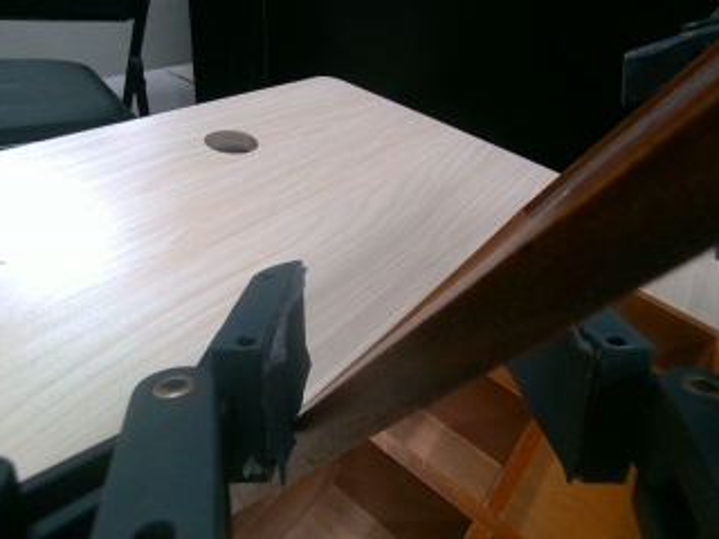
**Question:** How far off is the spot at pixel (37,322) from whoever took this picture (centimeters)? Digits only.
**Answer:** 26.1

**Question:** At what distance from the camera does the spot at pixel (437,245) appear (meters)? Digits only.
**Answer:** 0.387

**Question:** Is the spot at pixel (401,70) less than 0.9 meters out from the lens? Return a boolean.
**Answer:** False

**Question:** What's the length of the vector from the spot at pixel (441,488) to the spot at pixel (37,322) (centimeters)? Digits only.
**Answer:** 22.7

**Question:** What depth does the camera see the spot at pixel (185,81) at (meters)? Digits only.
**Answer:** 1.809

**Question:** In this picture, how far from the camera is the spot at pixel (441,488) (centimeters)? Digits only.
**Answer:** 17.4

